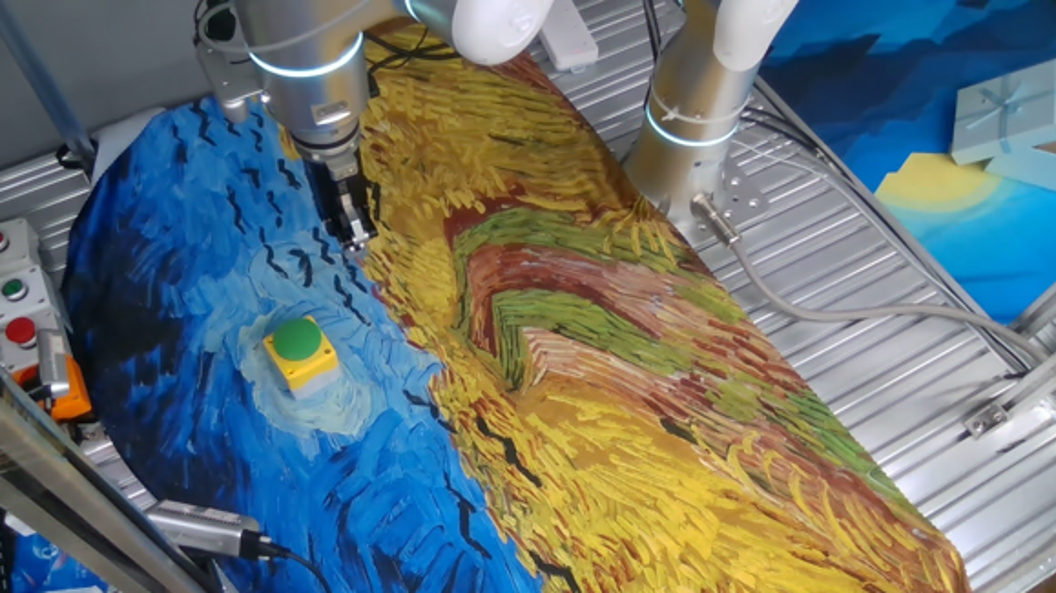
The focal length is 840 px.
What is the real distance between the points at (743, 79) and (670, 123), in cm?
10.9
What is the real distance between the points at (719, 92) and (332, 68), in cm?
52.0
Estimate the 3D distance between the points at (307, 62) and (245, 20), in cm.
5.7
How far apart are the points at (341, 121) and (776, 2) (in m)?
0.502
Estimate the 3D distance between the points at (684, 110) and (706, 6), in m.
0.157
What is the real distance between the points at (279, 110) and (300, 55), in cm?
7.8
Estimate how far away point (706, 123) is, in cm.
106.8
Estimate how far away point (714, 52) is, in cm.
97.1
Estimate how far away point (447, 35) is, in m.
0.670
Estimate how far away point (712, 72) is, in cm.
99.7
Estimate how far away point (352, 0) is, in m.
0.674
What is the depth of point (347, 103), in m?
0.757
